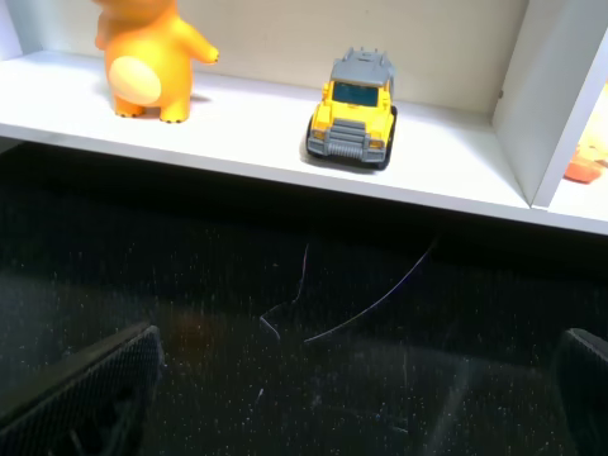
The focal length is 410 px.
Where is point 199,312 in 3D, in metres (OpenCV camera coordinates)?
(-0.076, 0.062, 0.306)

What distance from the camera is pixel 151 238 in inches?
14.74

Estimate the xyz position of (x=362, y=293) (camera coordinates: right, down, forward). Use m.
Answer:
(0.048, 0.053, 0.330)

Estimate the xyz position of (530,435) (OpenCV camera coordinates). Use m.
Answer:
(0.137, 0.125, 0.237)

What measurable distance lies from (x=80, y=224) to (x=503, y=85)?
42.3 cm

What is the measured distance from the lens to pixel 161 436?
0.231 m

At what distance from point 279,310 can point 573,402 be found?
24.0 centimetres

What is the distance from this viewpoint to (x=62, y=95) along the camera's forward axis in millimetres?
392

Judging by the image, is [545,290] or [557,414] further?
[545,290]

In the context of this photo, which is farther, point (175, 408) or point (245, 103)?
point (245, 103)

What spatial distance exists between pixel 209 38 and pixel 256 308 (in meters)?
0.308

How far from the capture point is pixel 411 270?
1.163 ft

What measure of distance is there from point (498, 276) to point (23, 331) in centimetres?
36.7

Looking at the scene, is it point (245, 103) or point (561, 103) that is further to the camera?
point (245, 103)

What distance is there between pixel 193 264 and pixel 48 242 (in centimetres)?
12.6

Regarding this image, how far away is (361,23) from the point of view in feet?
1.340

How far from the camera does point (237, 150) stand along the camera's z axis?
320 mm

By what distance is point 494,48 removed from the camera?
39.2cm

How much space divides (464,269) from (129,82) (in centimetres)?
31.8

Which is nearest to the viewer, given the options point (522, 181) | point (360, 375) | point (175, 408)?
point (175, 408)

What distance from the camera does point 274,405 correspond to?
24.8 cm

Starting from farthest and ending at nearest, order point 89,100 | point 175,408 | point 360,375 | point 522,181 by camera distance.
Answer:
point 89,100, point 522,181, point 360,375, point 175,408

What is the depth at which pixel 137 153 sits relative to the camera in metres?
0.323
